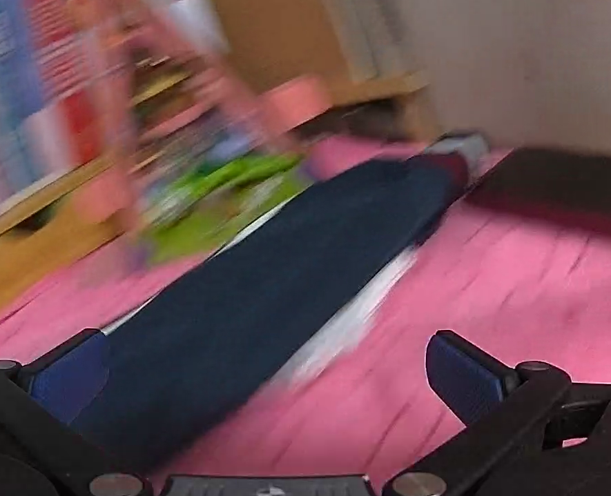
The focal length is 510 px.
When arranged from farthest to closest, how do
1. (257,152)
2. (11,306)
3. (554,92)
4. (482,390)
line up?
(11,306), (257,152), (554,92), (482,390)

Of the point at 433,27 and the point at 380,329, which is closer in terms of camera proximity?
the point at 380,329

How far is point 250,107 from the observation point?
1.311 feet

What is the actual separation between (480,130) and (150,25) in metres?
0.280

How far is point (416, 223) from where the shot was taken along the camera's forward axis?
1.054 feet

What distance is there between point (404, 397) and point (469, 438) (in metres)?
0.170

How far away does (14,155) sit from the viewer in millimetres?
510

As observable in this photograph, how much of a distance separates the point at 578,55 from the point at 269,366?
300 millimetres

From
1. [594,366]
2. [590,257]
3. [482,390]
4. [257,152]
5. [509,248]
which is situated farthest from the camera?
[257,152]

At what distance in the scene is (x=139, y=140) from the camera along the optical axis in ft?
1.273

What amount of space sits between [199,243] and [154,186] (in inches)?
2.40

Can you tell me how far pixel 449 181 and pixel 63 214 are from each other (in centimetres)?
40.3

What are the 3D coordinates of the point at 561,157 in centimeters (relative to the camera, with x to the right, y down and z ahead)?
(19.4, -6.5, 35.2)

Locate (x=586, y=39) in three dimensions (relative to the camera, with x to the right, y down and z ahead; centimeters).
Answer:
(20.3, -14.4, 30.8)

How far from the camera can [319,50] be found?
442mm

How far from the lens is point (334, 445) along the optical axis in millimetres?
222

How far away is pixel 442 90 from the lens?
41.6 centimetres

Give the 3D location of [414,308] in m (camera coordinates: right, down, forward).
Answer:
(0.062, 0.034, 0.287)

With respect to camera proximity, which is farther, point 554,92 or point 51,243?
point 51,243

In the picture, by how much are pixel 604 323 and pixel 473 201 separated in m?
0.159

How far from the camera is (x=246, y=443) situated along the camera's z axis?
0.241 meters

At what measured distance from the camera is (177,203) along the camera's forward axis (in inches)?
16.50

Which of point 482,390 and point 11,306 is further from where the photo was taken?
point 11,306
